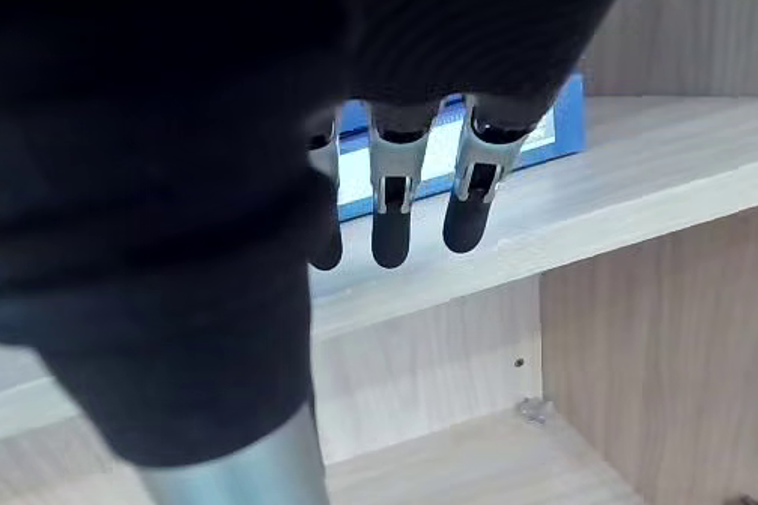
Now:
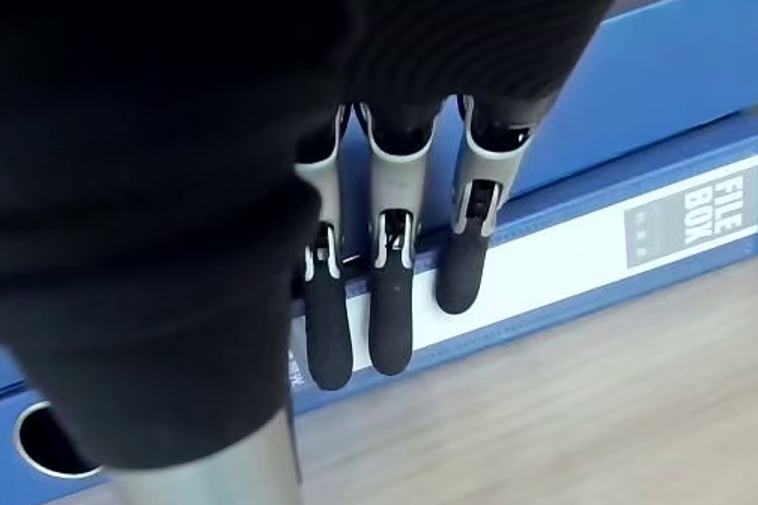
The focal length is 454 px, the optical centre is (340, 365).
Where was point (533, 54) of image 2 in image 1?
on the gripper
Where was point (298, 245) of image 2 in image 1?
on the gripper
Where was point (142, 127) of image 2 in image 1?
on the gripper
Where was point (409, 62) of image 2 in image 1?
on the gripper
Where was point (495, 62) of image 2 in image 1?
on the gripper
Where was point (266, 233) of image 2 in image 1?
on the gripper
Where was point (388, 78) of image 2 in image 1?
on the gripper
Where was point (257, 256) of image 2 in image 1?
on the gripper
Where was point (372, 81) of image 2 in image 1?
on the gripper
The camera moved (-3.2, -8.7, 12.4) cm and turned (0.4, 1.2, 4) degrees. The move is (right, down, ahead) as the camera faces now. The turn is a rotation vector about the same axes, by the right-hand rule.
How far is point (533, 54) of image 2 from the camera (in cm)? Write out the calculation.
In image 1: it moves with the camera, so can't triangulate
Estimated depth ~ 6.0 cm
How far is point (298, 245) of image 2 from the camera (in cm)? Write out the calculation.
In image 1: it moves with the camera, so can't triangulate
Estimated depth ~ 5.0 cm
